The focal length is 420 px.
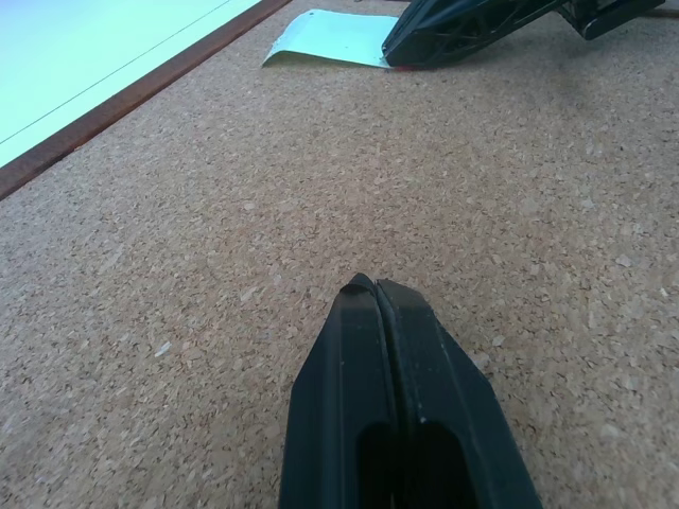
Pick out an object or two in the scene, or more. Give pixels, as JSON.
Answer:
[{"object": "board", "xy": [96, 53]}]

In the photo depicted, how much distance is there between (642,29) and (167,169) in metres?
0.210

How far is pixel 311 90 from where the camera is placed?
18.3 cm

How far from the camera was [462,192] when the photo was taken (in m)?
0.130

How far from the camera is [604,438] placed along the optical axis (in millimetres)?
81

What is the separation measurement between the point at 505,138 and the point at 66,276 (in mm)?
150

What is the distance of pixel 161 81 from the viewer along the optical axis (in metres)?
0.206

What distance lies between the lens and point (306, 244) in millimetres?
124

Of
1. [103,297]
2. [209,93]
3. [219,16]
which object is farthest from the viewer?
[219,16]

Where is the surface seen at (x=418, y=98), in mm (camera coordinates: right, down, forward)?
(32, -64, 168)

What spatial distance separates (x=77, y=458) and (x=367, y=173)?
0.364ft

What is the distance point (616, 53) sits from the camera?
171mm

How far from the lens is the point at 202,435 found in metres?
0.091

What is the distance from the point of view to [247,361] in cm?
10.2

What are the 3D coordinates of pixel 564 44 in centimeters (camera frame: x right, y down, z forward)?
(9.9, -9.4, 18.2)

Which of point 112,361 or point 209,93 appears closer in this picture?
point 112,361

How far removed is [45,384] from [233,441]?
0.054 m

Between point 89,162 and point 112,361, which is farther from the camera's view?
point 89,162
